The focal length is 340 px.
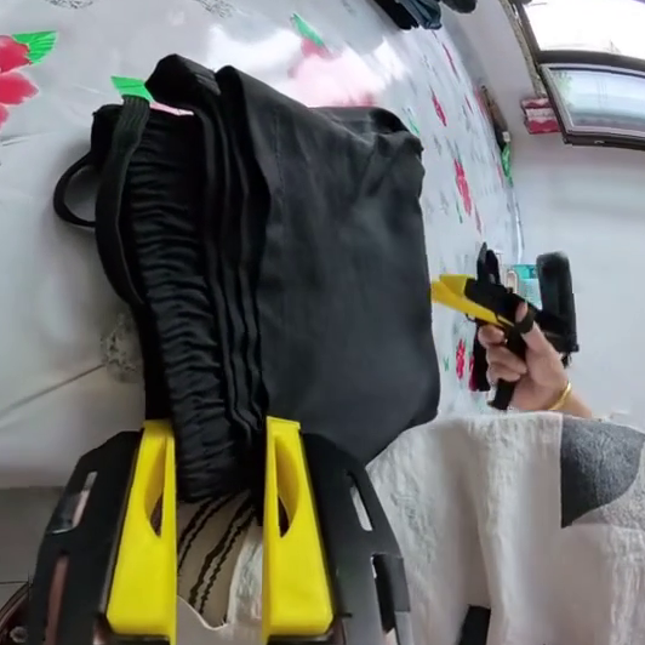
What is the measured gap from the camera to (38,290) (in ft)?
0.35

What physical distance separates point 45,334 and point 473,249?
2.735 ft

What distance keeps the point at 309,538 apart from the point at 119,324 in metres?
0.12

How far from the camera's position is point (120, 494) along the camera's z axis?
0.07 metres

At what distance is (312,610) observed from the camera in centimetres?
5.2

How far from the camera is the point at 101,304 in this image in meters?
0.13

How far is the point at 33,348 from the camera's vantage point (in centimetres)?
10.4

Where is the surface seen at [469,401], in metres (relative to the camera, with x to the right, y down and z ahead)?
(0.337, 0.157, 0.734)

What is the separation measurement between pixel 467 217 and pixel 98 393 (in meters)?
0.80

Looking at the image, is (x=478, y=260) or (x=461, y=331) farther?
(x=478, y=260)

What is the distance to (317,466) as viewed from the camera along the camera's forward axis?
0.311 ft

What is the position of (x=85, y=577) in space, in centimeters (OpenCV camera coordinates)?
(-4.7, 5.0, 4.3)

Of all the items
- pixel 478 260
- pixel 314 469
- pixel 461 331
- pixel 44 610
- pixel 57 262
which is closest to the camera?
pixel 44 610

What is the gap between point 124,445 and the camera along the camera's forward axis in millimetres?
85

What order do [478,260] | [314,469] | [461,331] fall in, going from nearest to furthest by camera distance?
1. [314,469]
2. [461,331]
3. [478,260]

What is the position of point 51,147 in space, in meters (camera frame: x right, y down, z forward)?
(-0.111, -0.090, 0.115)

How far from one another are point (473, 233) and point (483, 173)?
457mm

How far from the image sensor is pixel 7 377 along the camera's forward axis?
0.310 ft

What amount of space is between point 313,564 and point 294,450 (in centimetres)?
4.0

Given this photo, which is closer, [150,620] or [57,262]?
[150,620]

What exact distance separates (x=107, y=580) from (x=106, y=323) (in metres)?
0.11

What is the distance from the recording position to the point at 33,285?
0.349 feet

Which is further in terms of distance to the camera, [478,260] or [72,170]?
[478,260]
